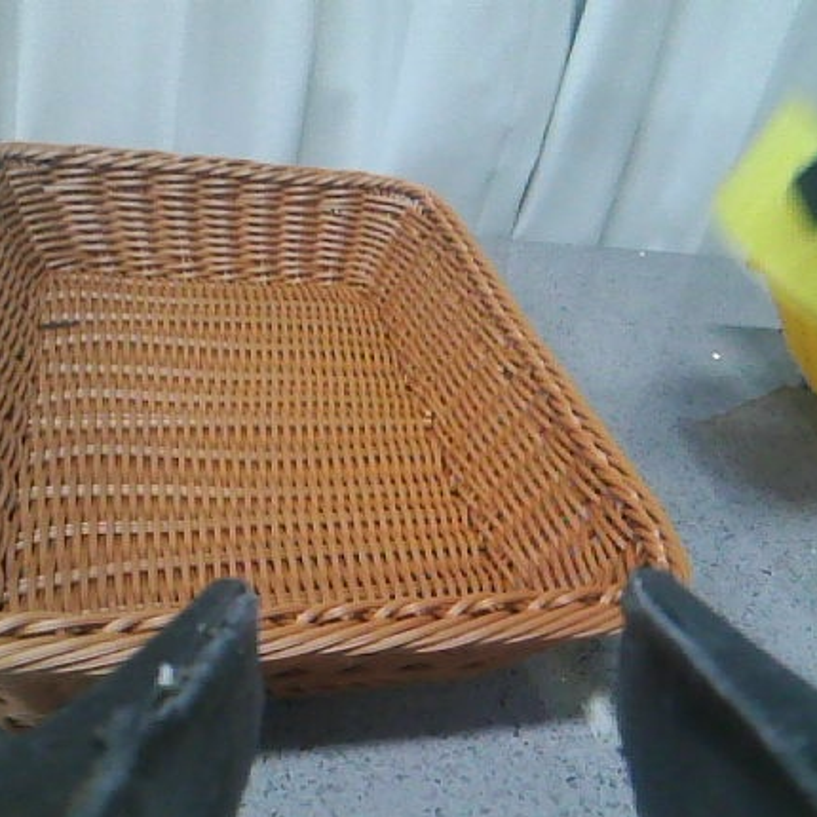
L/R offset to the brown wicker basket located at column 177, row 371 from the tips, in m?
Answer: left: 0.113
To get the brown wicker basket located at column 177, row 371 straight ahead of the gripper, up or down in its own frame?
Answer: down
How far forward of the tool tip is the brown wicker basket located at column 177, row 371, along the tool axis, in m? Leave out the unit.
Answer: 0.310
